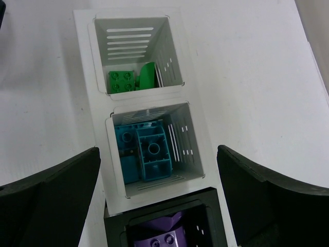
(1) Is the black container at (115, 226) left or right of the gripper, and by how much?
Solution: Close to 0.036 m left.
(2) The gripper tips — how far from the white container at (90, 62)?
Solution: 0.103 m, roughly.
